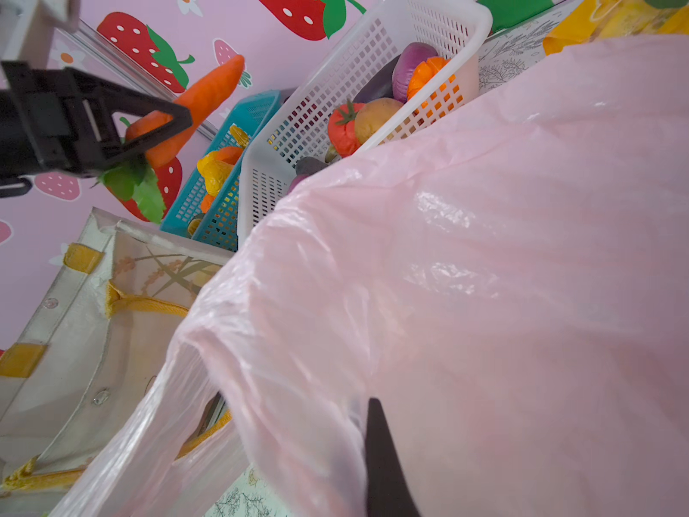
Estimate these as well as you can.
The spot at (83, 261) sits 44.4cm from the camera.
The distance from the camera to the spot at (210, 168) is 57.6cm.
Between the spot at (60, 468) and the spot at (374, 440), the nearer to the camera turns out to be the spot at (374, 440).
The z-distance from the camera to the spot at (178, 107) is 23.8cm.
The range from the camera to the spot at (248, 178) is 46.5cm.
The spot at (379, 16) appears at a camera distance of 41.0cm.
